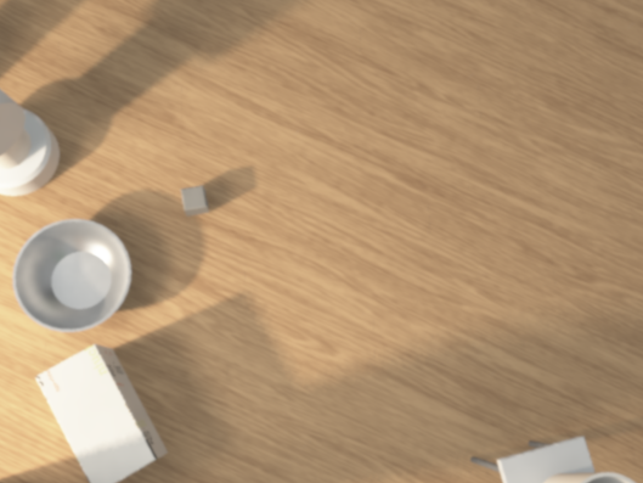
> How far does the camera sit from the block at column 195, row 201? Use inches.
About 28.0 inches
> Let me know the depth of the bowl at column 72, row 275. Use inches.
About 27.8 inches
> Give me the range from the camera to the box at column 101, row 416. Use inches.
About 24.0 inches
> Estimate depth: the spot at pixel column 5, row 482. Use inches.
About 25.7 inches
